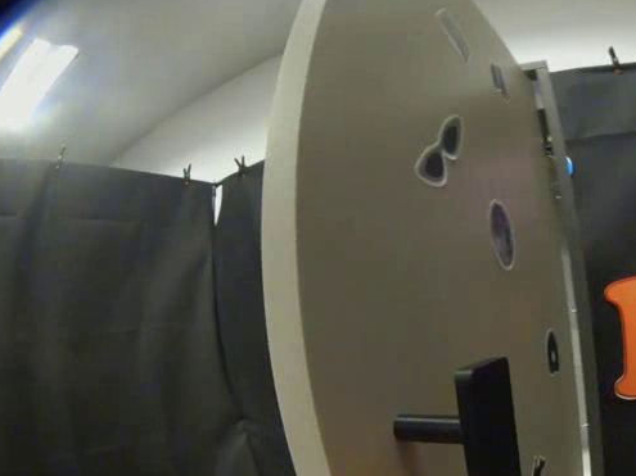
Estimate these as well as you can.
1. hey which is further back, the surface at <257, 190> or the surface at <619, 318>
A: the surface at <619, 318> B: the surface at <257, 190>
B
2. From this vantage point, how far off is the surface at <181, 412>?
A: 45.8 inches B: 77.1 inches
A
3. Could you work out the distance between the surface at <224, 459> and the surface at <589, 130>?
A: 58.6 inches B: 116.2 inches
A
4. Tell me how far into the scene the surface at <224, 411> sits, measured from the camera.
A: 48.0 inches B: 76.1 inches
A
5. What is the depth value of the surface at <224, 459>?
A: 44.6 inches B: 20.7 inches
A
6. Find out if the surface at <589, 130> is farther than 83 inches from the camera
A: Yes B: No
B
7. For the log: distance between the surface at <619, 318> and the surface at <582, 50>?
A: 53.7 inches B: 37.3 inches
B
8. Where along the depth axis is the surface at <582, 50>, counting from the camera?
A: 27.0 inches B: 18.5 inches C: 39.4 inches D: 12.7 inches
C
